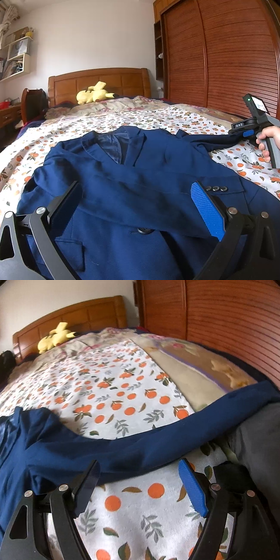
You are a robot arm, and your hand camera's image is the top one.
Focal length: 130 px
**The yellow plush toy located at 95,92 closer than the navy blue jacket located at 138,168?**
no

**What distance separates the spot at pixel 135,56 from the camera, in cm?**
179.3

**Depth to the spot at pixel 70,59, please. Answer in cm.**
147.7

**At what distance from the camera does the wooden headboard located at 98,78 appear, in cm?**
165.5

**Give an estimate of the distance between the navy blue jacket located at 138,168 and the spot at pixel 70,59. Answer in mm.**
1981

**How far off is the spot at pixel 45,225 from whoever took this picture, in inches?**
1.9

